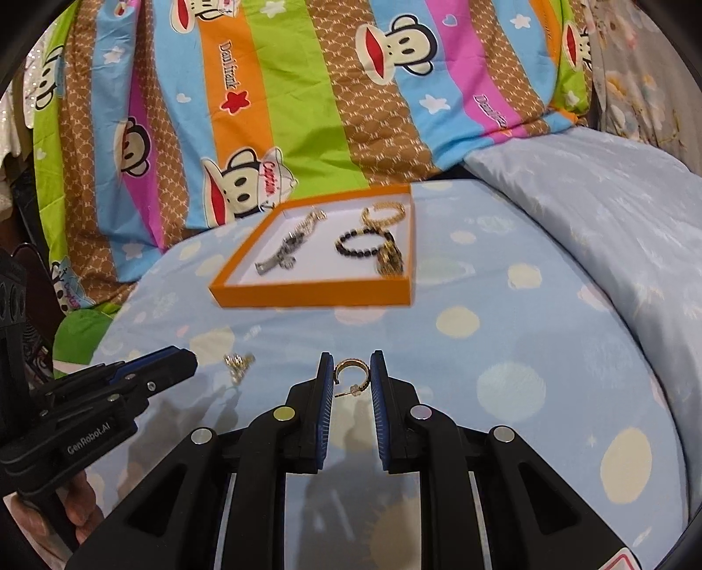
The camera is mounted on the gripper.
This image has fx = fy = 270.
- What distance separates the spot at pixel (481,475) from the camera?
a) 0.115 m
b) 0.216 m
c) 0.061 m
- c
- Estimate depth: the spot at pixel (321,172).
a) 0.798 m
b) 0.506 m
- b
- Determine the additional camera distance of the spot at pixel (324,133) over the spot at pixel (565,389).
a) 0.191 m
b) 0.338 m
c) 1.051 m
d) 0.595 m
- b
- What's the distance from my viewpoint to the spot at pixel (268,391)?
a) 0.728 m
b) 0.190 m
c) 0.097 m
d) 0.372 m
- b
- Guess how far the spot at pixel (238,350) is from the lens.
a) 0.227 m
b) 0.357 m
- a
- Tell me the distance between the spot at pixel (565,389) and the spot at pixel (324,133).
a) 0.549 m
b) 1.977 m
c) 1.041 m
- a
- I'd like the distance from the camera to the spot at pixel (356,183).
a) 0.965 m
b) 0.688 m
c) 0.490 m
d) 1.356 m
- c
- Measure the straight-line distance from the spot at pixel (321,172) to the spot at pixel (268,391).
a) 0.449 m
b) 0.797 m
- a
